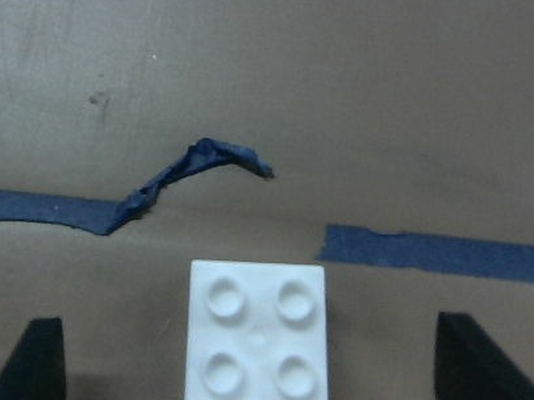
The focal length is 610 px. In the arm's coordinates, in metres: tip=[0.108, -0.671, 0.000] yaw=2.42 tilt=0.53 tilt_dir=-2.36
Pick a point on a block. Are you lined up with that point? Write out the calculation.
Block: pixel (257, 334)
Going straight down, the gripper lands at: (246, 330)
Error right in the picture ~ 0.000 m
Error up in the picture ~ -0.003 m
Picture right, in the arm's axes = (cos(yaw), sin(yaw)) = (cos(2.42), sin(2.42)) = (-0.751, 0.661)
Picture up, in the arm's axes = (-sin(yaw), cos(yaw)) = (-0.661, -0.751)
Move = error right * picture right + error up * picture up = 0.000 * (-0.751, 0.661) + (-0.003) * (-0.661, -0.751) = (0.002, 0.002) m
Target = tip + move = (0.108, -0.671) + (0.002, 0.002) = (0.110, -0.669) m
Distance to move = sqrt(0.002**2 + 0.002**2) = 0.003 m
Lined up (within 0.02 m)? 0.003 < 0.02, so yes
